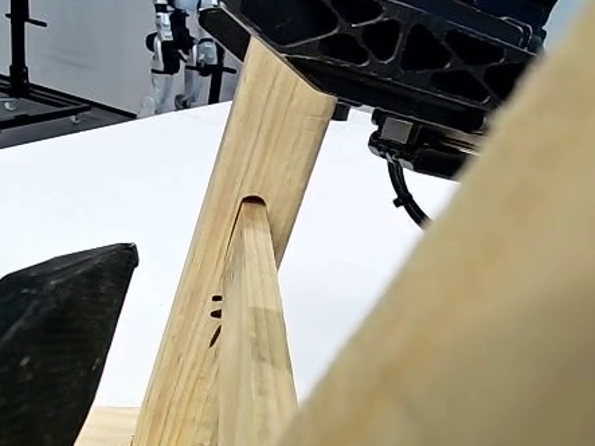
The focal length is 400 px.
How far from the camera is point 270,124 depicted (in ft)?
0.452

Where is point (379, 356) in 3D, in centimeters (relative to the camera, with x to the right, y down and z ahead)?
(1.4, 2.2, 6.8)

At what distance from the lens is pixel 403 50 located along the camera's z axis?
3.62 inches

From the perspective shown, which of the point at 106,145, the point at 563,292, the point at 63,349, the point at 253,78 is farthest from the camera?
the point at 106,145

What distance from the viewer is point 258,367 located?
0.086 meters

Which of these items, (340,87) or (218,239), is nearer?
(340,87)

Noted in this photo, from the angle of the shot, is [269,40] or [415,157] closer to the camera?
[269,40]

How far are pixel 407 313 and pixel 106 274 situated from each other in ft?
0.190

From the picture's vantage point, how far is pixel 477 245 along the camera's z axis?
1.82 inches

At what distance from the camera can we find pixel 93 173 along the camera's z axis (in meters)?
0.462

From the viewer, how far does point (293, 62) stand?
0.090 m

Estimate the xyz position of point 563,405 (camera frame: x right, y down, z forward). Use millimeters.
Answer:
(24, 16, 37)

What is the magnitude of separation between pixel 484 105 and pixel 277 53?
0.056 metres

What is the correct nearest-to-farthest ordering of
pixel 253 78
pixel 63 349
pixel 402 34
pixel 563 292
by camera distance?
pixel 563 292
pixel 63 349
pixel 402 34
pixel 253 78

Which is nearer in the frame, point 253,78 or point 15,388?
point 15,388

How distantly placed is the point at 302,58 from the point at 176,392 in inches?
5.41

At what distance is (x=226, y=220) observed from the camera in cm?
14.7

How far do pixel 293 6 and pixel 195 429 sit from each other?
16.5cm

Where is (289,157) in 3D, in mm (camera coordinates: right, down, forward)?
(-3, -23, 142)

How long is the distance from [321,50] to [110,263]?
6.4 cm

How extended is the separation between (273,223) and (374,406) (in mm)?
90

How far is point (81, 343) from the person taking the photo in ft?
0.238

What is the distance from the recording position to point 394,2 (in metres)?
0.086
